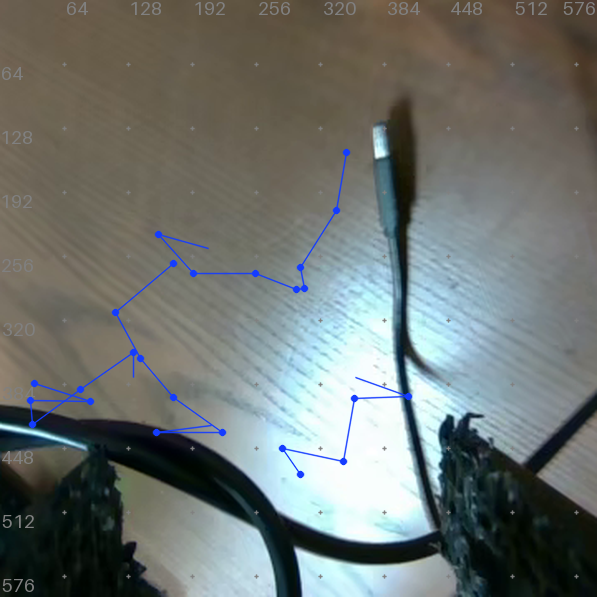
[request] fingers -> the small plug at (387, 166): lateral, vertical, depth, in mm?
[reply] right 49 mm, up 29 mm, forward 145 mm
